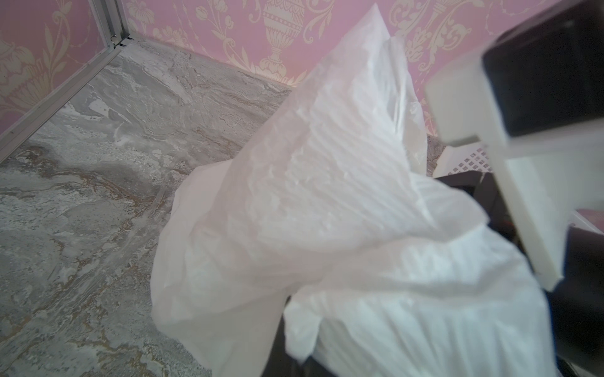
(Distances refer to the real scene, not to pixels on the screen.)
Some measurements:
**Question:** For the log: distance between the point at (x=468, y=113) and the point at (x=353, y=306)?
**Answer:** About 7.2 centimetres

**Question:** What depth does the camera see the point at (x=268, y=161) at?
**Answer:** About 7.8 centimetres

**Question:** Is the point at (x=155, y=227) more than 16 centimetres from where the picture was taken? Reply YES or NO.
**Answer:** YES

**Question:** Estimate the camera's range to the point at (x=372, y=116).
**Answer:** About 6.9 centimetres

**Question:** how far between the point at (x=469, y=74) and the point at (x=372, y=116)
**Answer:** About 3.6 centimetres

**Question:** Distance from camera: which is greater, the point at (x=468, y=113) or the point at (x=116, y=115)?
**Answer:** The point at (x=116, y=115)

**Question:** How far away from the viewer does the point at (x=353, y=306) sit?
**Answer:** About 5.8 centimetres

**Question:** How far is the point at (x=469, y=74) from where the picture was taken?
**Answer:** About 7.1 centimetres

